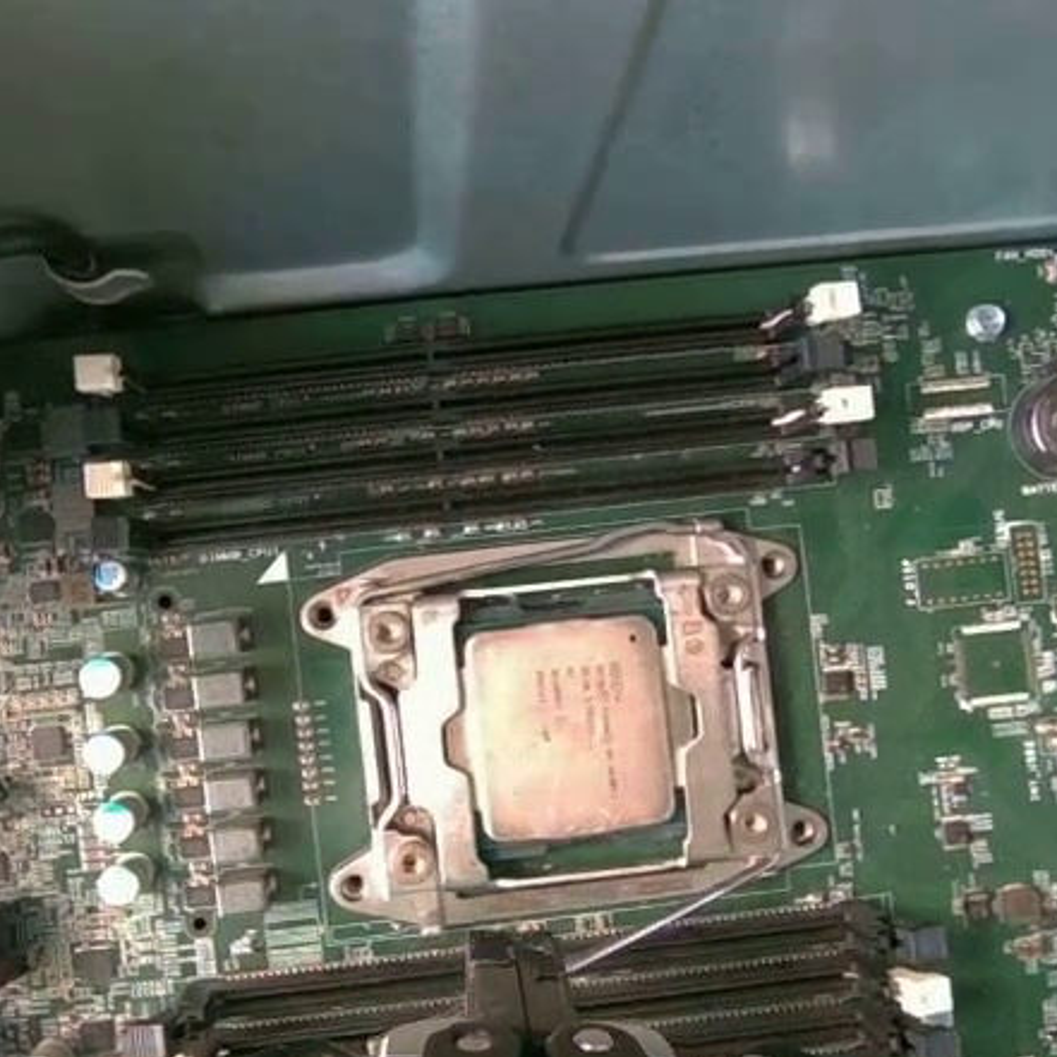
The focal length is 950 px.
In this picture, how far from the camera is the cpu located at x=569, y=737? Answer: 188 mm.
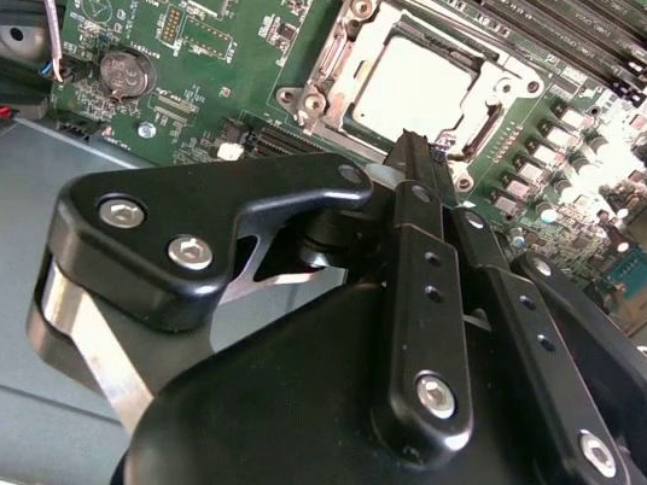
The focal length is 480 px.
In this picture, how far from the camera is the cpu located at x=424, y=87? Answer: 204 mm.
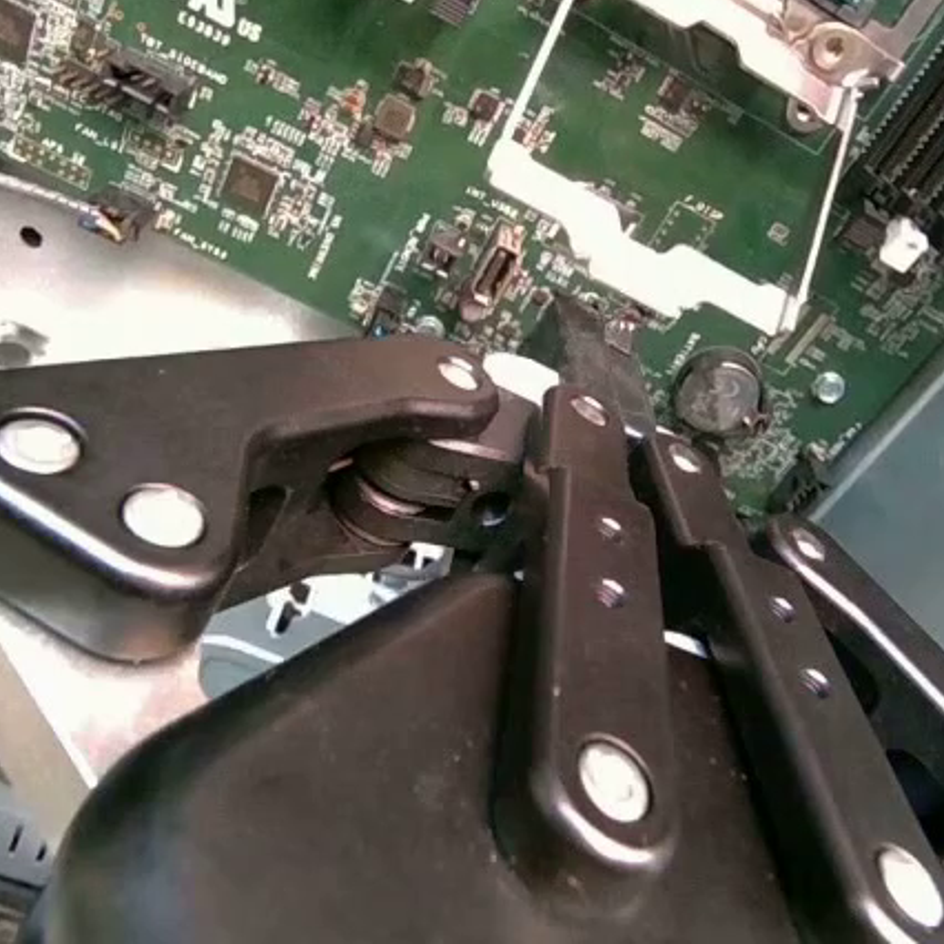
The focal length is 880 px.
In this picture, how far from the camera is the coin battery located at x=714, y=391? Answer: 216 mm.
